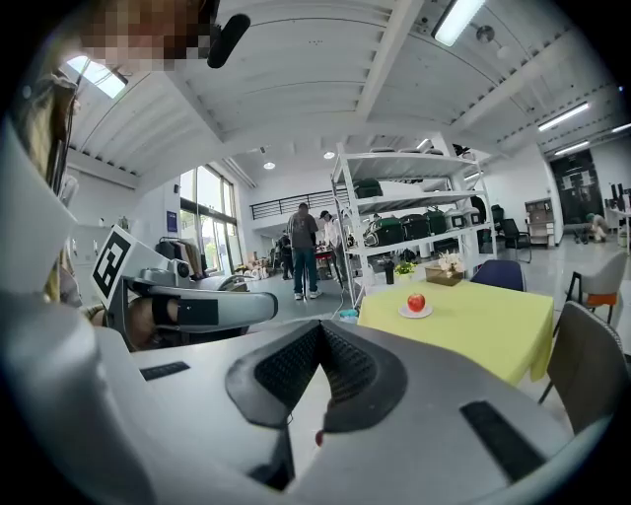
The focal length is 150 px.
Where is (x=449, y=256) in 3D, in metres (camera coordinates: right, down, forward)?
(0.747, 0.049, 0.695)

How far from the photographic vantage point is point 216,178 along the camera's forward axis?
486.6 cm

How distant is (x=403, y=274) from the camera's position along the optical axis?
1254 millimetres

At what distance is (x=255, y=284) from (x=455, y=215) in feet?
16.518

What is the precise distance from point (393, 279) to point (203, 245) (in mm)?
4961

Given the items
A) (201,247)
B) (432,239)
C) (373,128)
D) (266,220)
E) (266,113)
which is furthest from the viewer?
(266,220)

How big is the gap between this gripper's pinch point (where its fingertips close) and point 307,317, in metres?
2.013

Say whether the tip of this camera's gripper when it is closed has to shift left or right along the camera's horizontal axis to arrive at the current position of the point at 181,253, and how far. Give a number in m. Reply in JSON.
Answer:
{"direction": "left", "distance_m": 2.605}

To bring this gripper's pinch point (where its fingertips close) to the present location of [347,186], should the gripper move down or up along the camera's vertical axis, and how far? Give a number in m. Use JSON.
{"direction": "up", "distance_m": 0.563}

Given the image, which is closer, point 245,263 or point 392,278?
point 392,278

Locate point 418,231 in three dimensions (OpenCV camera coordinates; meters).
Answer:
(0.955, -0.165, 1.273)

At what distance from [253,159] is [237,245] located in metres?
3.620

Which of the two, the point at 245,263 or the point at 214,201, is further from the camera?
the point at 245,263

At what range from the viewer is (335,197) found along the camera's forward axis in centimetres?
168.2

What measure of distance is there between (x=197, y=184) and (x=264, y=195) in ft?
9.877

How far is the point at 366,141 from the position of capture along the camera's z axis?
4608 millimetres

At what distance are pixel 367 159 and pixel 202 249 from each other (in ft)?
15.495

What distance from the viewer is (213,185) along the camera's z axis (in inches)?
183.88

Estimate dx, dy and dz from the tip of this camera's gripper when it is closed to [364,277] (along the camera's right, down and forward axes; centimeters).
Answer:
(38.1, 18.9, 108.5)

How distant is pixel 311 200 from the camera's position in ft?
21.090

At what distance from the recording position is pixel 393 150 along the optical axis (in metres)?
1.355

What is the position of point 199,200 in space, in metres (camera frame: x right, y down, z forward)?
(-3.812, -1.523, 3.868)

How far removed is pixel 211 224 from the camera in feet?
14.479

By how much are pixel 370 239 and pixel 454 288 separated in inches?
31.55

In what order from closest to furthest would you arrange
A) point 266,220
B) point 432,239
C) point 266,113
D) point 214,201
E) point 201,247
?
1. point 432,239
2. point 266,113
3. point 201,247
4. point 214,201
5. point 266,220

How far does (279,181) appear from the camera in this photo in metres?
6.338

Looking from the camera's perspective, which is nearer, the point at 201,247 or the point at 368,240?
the point at 368,240
